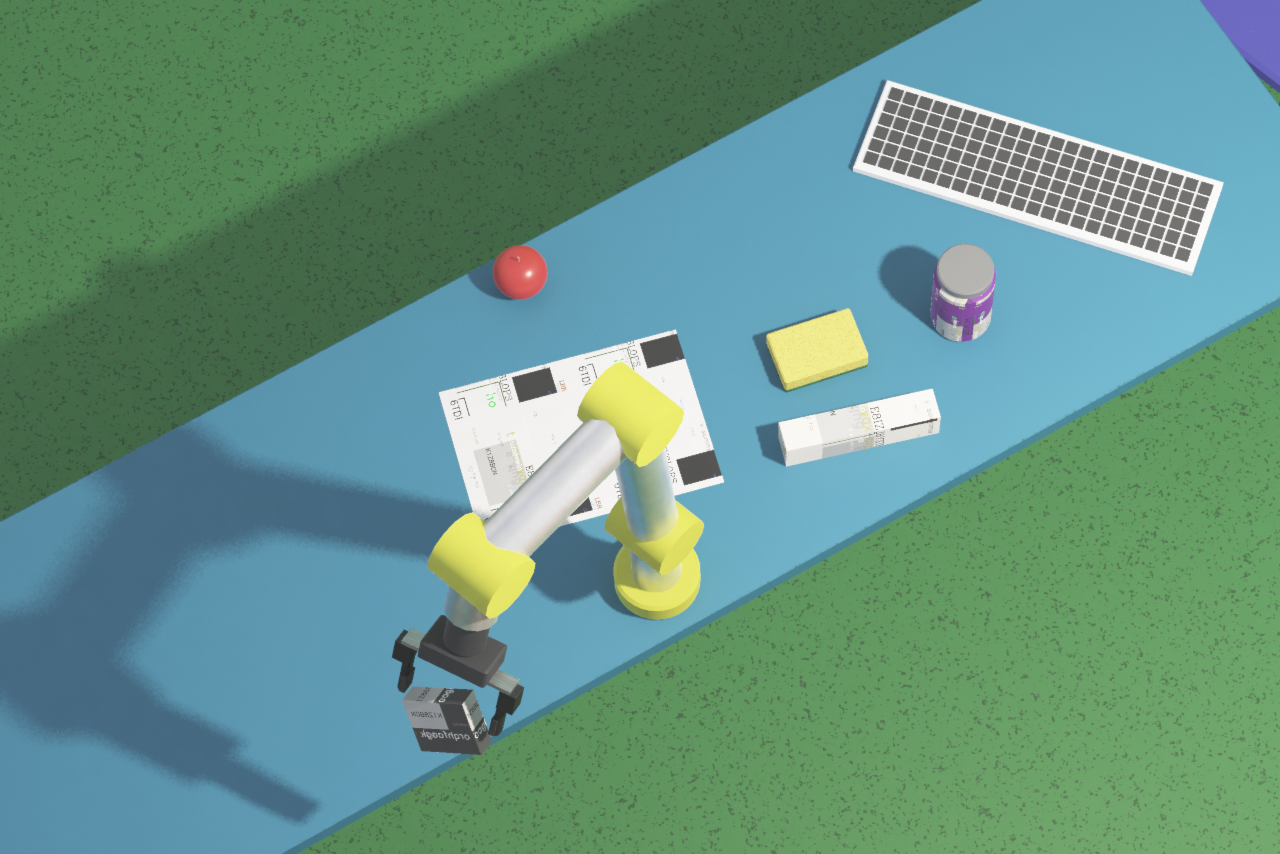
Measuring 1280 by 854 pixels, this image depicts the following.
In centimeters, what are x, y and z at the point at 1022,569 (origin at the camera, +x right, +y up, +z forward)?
(52.1, -19.4, 548.9)

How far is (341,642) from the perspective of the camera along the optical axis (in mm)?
4730

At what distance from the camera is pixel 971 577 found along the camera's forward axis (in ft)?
18.000

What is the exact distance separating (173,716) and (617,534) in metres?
0.571

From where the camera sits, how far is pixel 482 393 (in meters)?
4.858

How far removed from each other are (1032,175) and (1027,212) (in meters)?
0.051

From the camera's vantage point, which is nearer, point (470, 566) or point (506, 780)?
point (470, 566)

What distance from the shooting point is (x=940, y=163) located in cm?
495.2

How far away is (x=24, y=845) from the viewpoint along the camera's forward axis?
4637mm

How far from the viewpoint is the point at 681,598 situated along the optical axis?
4.705m

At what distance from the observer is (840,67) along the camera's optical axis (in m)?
5.818

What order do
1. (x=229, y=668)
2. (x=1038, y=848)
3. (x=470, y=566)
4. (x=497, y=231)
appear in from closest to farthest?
(x=470, y=566)
(x=229, y=668)
(x=1038, y=848)
(x=497, y=231)

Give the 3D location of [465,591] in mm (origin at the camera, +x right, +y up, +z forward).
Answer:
(-184, -173, 4242)

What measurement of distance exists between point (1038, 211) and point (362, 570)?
0.935 metres

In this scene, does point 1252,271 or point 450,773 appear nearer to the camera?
point 1252,271

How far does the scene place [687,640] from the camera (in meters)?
5.459

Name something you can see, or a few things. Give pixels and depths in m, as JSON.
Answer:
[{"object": "keyboard", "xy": [1039, 177], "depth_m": 4.940}, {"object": "box", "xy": [859, 427], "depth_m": 4.776}]

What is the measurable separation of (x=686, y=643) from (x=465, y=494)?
2.423 ft
